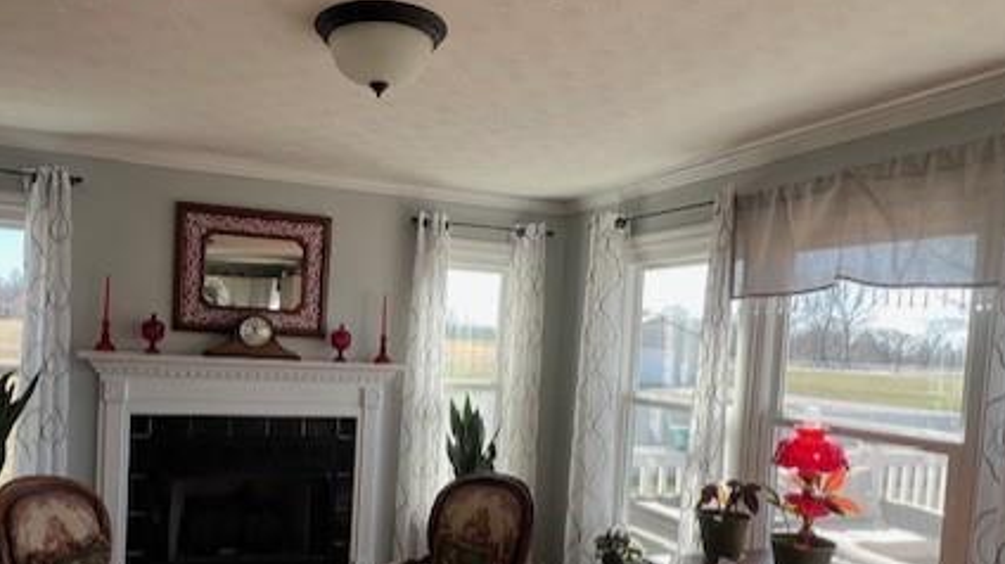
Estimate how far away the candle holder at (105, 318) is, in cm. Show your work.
Endpoints: (109, 276), (99, 351)
Physical size ~ 39.3 cm
Apparent size = sqrt((109 - 99)**2 + (351 - 276)**2) = 76 px
Focal length ~ 730 px
Distance = focal length * physical size / apparent size = 730 * 39.3 / 76 = 377.5 cm
